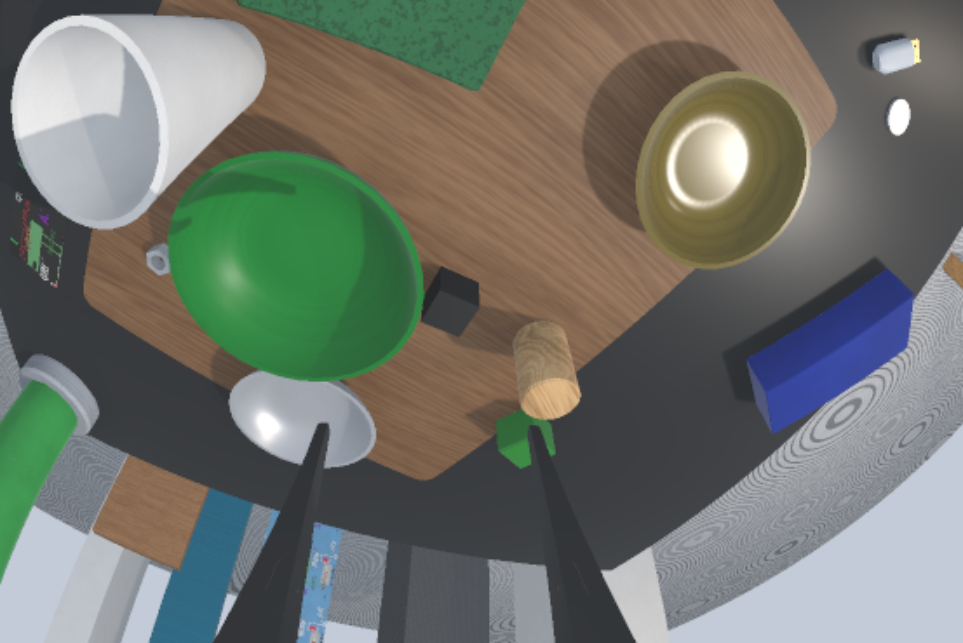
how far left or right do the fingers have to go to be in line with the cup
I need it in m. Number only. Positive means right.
-0.126

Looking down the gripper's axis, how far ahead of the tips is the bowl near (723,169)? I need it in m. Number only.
0.106

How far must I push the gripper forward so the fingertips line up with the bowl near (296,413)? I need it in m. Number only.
0.126

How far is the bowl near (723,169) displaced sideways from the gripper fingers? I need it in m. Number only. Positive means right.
0.146

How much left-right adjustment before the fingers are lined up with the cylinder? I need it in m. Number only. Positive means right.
0.057

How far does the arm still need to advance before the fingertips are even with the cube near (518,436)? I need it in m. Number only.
0.100

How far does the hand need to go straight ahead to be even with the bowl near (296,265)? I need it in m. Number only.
0.119

